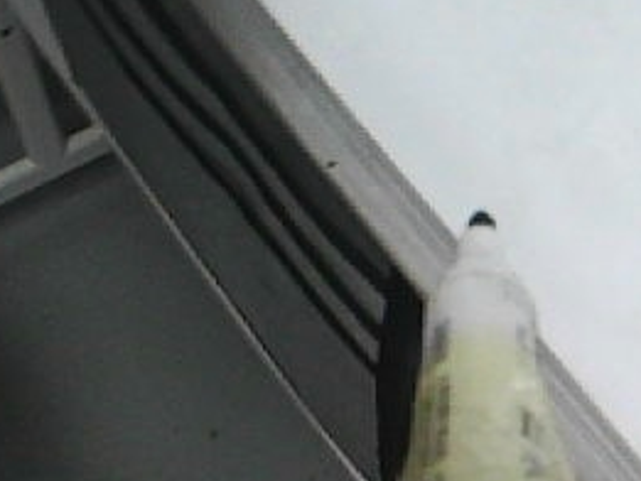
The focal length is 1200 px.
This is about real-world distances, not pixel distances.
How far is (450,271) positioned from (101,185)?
126.0 cm

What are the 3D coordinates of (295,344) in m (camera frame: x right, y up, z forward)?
(-0.013, -0.057, 0.662)

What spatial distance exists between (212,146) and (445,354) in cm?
47.9

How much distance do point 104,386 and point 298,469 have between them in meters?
0.223

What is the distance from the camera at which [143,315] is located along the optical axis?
130.4cm

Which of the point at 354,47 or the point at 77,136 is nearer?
the point at 354,47

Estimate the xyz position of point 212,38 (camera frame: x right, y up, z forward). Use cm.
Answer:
(-3.4, 6.5, 40.4)

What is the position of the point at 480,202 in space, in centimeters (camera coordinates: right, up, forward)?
(4.5, 1.1, 33.9)

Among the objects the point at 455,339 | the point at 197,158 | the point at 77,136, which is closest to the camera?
the point at 455,339

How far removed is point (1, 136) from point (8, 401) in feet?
0.940

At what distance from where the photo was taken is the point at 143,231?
135.4cm

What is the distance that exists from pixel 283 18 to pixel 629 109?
125 mm

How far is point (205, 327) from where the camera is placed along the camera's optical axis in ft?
4.233

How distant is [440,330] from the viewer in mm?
145

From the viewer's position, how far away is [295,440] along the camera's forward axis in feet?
3.989

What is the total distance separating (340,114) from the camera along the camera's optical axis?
1.215 feet

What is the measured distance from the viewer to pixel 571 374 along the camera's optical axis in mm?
321

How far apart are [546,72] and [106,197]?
1094 mm

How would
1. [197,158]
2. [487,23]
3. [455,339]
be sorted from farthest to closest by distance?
1. [197,158]
2. [487,23]
3. [455,339]

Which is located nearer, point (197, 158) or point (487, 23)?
point (487, 23)

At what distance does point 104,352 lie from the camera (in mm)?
1288

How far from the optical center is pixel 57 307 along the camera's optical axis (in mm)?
1317
